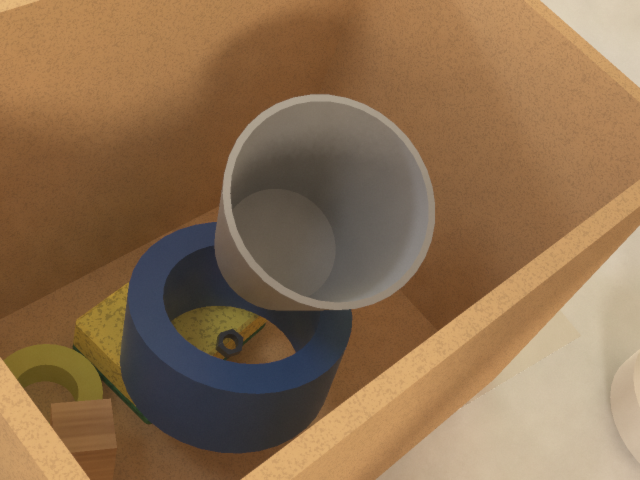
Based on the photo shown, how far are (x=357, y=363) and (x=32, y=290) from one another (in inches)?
7.45

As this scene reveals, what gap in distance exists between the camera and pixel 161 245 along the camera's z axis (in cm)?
44.5

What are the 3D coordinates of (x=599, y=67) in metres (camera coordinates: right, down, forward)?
(0.124, -0.077, 0.401)

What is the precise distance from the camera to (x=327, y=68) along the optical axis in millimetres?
532

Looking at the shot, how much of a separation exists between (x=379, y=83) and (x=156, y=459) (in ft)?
0.78

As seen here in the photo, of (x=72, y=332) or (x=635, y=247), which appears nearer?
(x=72, y=332)

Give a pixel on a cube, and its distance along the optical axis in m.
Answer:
(87, 435), 0.413 m

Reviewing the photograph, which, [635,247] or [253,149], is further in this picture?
[635,247]

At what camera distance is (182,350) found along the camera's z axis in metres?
0.40

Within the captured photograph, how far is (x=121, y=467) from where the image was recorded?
0.46m

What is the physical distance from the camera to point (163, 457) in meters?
0.47

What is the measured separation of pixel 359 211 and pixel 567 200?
10.6 cm

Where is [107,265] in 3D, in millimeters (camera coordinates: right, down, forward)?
(-124, 15, 525)

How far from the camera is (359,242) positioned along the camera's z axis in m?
0.43

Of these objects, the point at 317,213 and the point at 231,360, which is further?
the point at 231,360

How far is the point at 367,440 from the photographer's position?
310 mm

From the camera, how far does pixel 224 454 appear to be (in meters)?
0.48

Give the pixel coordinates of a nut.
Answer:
(232, 336)

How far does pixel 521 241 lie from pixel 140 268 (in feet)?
0.66
